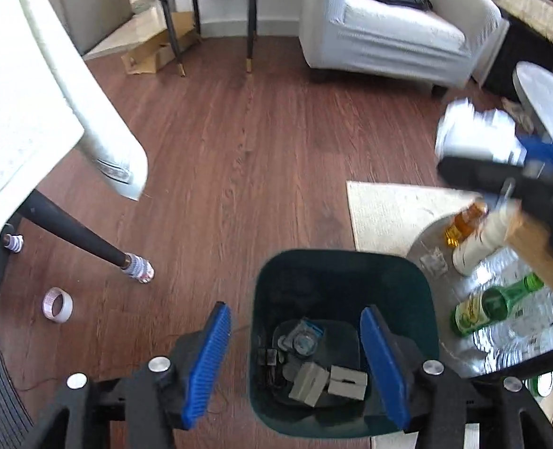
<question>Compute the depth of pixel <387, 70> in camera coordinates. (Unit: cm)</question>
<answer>91 cm</answer>
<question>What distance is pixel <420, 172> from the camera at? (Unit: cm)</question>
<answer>81 cm</answer>
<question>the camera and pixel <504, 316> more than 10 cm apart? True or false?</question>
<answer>true</answer>
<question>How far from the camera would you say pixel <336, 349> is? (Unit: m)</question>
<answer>0.53 m</answer>
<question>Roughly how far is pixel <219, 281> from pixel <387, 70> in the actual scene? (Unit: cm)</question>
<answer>92 cm</answer>
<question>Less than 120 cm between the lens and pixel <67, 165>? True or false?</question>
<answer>true</answer>
